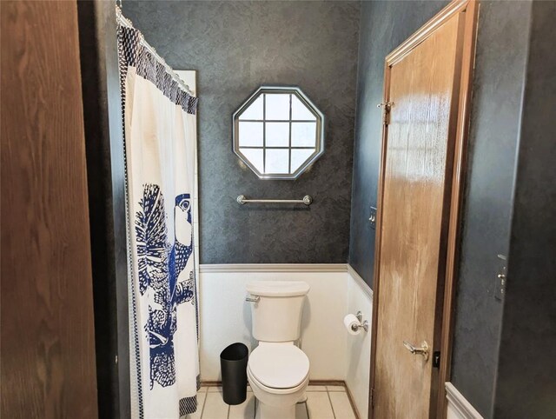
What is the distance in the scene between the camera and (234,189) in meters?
2.39

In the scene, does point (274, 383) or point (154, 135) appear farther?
point (274, 383)

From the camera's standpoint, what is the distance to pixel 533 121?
2.61 feet

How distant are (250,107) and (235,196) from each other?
634 millimetres

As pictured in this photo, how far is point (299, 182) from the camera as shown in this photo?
241 cm

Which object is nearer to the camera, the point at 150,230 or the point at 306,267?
the point at 150,230

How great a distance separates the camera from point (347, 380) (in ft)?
8.13

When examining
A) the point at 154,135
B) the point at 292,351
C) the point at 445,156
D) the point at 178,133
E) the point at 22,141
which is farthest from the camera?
the point at 292,351

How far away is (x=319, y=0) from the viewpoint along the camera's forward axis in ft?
7.41

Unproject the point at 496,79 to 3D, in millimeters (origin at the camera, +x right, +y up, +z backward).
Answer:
(577, 343, -884)

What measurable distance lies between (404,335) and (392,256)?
339 mm

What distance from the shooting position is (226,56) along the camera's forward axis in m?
2.29

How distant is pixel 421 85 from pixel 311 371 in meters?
2.16

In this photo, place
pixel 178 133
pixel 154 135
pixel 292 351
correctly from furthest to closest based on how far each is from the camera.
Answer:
pixel 292 351, pixel 178 133, pixel 154 135

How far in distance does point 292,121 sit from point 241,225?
32.9 inches

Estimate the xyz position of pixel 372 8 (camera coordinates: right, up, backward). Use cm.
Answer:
(57, 121, -201)

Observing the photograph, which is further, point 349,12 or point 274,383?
point 349,12

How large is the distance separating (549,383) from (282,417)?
144 centimetres

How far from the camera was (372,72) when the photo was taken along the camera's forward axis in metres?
2.00

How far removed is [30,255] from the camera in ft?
2.00

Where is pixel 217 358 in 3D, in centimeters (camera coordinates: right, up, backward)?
(-45, -112, -251)

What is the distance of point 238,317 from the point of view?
97.8 inches

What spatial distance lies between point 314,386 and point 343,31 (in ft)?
8.42
